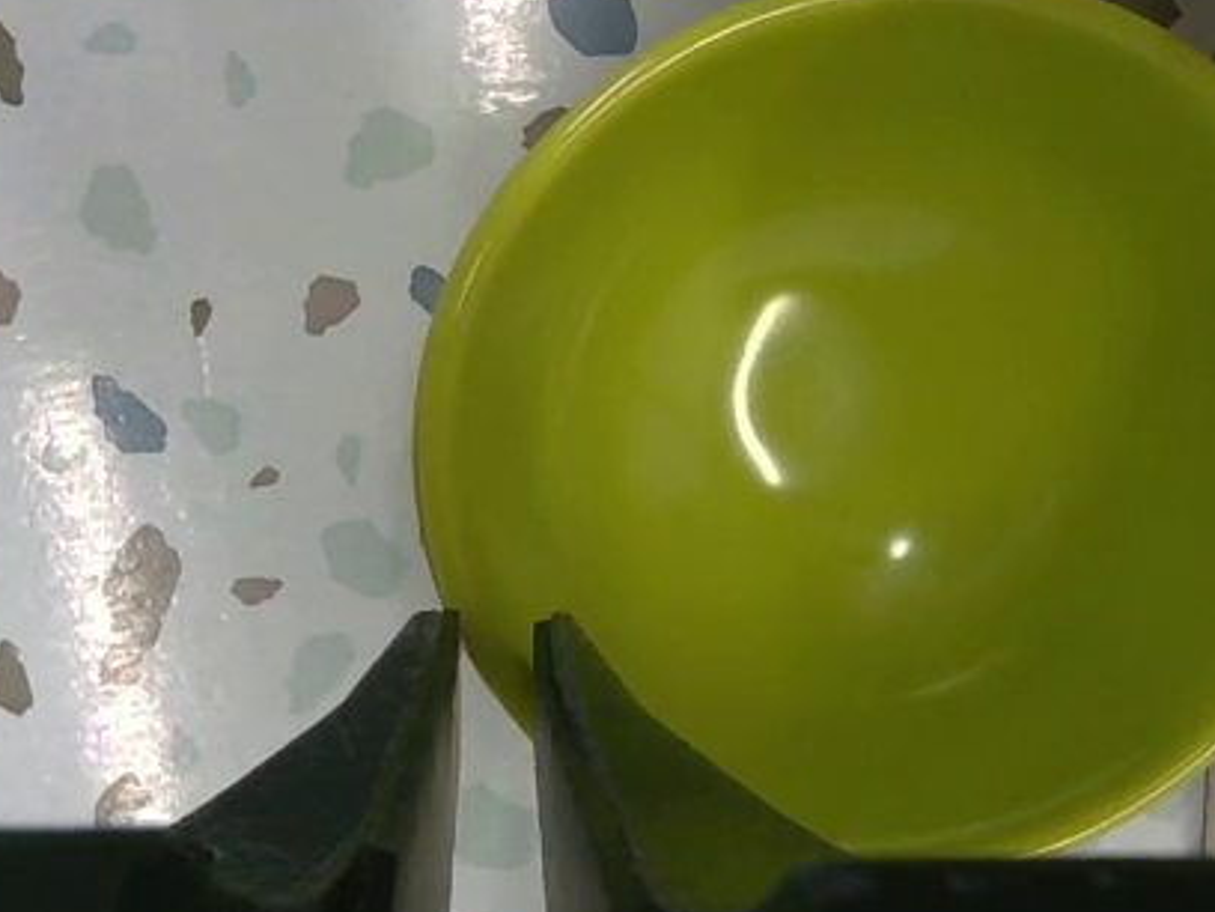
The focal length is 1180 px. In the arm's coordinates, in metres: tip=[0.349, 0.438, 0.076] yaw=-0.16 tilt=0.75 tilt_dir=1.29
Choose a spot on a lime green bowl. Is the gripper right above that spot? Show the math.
Lime green bowl: pixel (900, 362)
Spot straight below the gripper: (489, 633)
Error right in the image ≈ 0.062 m
Error up in the image ≈ 0.035 m
Image right, in the arm's axes = (cos(yaw), sin(yaw)) = (cos(-0.16), sin(-0.16)) = (0.987, -0.159)
Image up, in the arm's axes = (-sin(yaw), cos(yaw)) = (0.159, 0.987)
Move = error right × image right + error up × image up = 0.062 × (0.987, -0.159) + 0.035 × (0.159, 0.987) = (0.067, 0.025) m
Goal = tip + move = (0.349, 0.438) + (0.067, 0.025) = (0.416, 0.463) m
Length of the move = √(0.067² + 0.025²) = 0.072 m
Lined up (within 0.02 m)? 0.072 ≥ 0.02, so no
